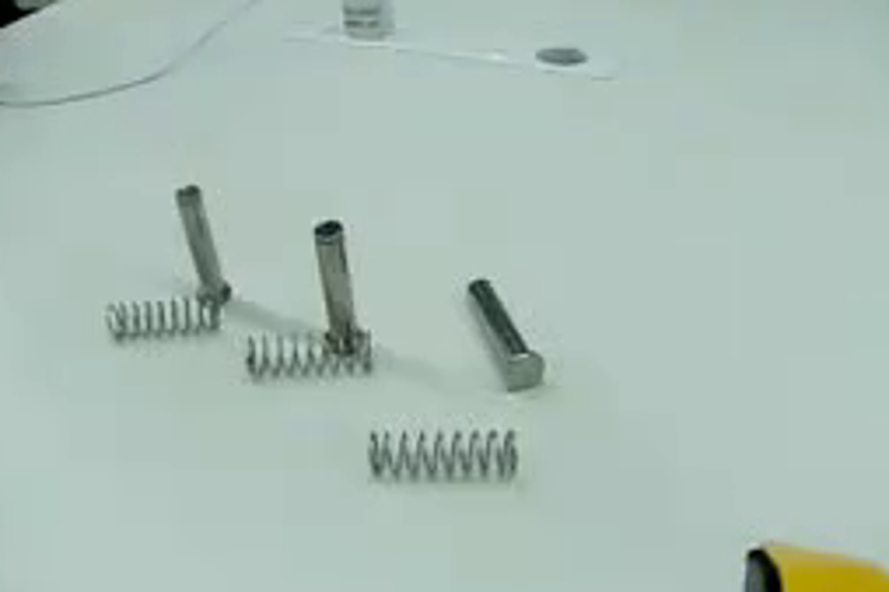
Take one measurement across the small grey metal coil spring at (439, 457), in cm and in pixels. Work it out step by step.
True span ≈ 5.1 cm
Opposite edges: (369, 457), (516, 457)
Apparent span = 516 - 369 = 147 px
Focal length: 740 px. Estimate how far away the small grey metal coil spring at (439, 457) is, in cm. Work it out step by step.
Depth = focal length × true span / apparent span = 740 × 5.1 / 147 = 25.7 cm
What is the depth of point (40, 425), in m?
0.28
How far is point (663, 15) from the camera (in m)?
0.62
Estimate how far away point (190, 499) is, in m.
0.24
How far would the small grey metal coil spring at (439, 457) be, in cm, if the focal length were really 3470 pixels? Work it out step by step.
Depth = focal length × true span / apparent span = 3470 × 5.1 / 147 = 120.4 cm
